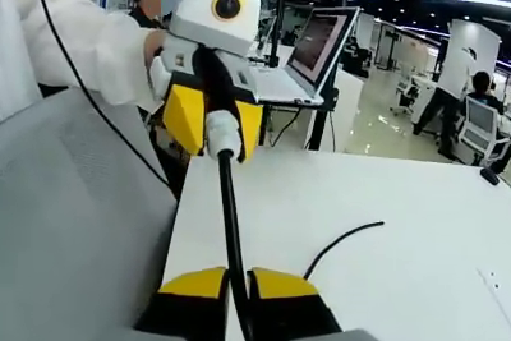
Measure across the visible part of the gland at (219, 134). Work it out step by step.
Real size ~ 1.9 cm
Opposite edges: (206, 134), (239, 134)
Size in pixels = 239 - 206 = 33 px
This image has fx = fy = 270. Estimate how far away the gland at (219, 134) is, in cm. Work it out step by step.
Distance = focal length * real size / size in pixels = 270 * 1.9 / 33 = 15.5 cm
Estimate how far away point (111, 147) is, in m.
0.320
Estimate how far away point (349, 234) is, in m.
0.427
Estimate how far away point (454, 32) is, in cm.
351.9
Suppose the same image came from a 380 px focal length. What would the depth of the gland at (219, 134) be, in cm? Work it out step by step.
Distance = focal length * real size / size in pixels = 380 * 1.9 / 33 = 21.9 cm
